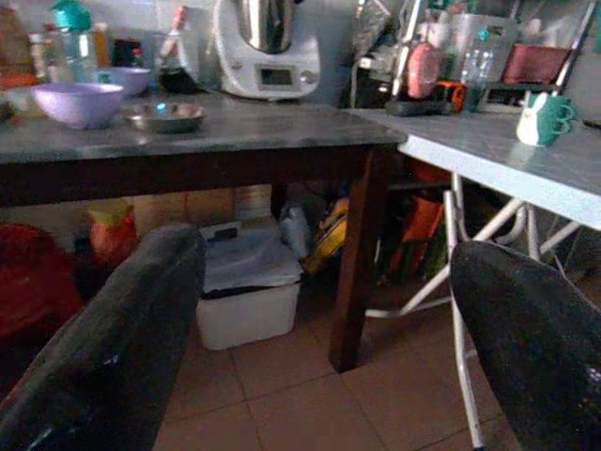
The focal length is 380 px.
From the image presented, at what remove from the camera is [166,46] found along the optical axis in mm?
1081

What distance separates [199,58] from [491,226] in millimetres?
929

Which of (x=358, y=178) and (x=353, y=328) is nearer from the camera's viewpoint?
(x=358, y=178)

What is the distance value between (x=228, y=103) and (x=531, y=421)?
3.216ft

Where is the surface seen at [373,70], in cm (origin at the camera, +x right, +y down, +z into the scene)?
(21.2, -48.1, 117.4)

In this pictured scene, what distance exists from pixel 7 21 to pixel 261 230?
0.825m

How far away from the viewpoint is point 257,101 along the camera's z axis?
1006mm

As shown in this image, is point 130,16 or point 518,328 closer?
point 518,328

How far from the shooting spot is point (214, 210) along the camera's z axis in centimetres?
118.2

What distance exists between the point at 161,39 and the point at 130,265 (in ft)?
3.994

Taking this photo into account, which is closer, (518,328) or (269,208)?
(518,328)

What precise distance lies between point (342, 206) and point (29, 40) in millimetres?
921

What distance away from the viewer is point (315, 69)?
105.0 centimetres

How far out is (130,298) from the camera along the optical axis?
66 millimetres

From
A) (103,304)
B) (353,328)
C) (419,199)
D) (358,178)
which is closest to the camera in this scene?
(103,304)

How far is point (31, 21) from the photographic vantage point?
0.976 meters

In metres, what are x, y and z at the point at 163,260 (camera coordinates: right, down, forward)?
(-0.029, 0.007, 0.077)

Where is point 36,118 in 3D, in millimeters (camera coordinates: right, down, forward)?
(-502, -200, 702)

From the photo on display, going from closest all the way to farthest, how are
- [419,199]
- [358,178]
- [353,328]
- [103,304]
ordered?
1. [103,304]
2. [358,178]
3. [353,328]
4. [419,199]

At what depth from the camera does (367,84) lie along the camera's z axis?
119.8 centimetres

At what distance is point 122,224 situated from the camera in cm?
114.1

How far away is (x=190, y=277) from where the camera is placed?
0.284 feet

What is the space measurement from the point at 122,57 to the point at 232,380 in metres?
0.944
